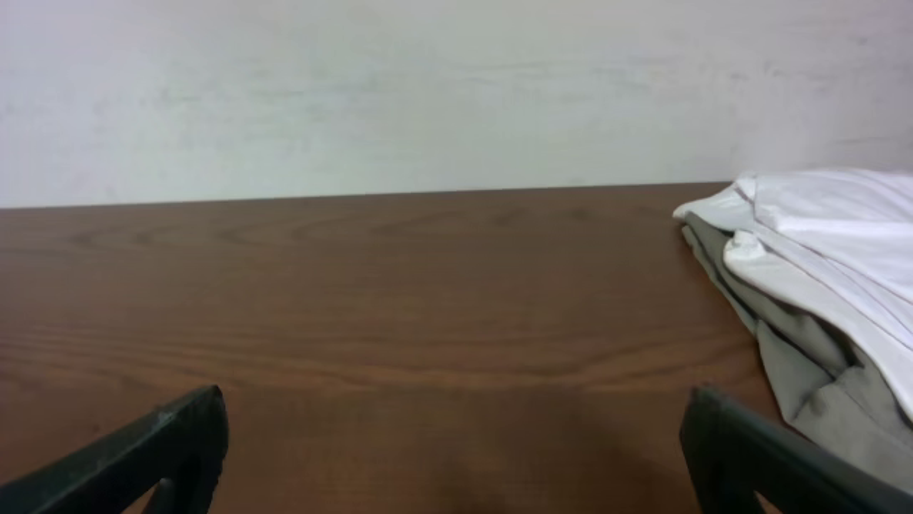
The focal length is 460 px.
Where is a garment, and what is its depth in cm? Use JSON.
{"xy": [835, 399], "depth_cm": 25.8}
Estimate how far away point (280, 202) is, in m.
0.628
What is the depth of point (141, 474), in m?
0.071
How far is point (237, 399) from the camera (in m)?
0.328
